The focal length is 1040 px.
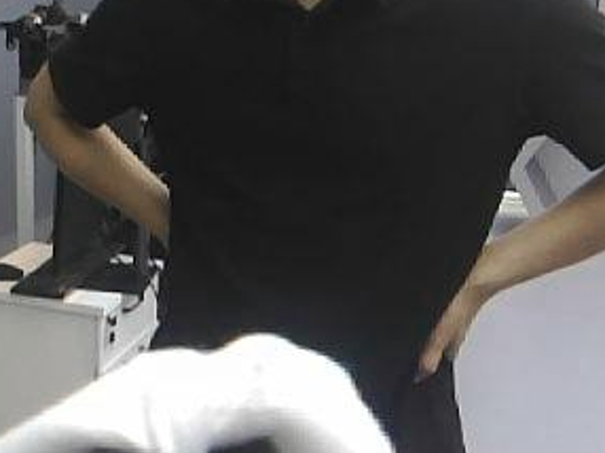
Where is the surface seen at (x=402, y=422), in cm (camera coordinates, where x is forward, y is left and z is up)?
(124.9, -11.5, -22.8)

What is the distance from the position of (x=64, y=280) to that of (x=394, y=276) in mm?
1453

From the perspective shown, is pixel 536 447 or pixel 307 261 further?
pixel 536 447

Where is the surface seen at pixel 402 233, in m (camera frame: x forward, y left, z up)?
(1.138, -0.106, -0.008)

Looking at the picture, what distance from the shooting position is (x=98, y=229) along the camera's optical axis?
8.350ft

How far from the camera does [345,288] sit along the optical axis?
46.05 inches

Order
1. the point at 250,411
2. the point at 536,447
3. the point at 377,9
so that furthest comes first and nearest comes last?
the point at 536,447 > the point at 377,9 > the point at 250,411

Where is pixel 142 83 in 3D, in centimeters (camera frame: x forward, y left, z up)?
(119.7, 18.4, 16.6)

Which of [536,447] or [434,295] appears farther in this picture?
[536,447]

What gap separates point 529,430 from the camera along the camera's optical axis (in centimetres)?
294.6

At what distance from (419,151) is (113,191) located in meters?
0.446

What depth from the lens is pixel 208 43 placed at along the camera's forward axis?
1123mm

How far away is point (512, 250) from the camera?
1.200 metres

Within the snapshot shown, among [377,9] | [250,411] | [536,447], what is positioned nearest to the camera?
[250,411]

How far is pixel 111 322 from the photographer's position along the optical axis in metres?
2.386

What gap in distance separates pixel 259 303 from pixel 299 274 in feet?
0.217

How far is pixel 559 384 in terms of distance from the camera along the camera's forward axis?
3.262 m

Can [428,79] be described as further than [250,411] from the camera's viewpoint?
Yes

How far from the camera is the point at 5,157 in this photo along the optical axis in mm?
3928

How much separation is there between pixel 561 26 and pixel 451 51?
11.2 centimetres

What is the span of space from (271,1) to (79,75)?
0.924 ft

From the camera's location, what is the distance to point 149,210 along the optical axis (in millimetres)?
1363

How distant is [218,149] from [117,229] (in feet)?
4.989
